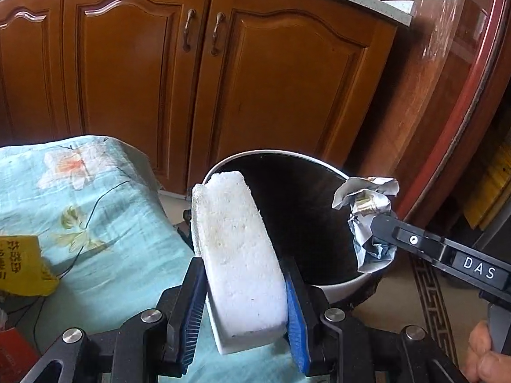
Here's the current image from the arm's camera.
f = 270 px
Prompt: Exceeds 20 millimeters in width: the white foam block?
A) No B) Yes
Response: B

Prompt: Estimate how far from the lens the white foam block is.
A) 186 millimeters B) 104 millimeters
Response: B

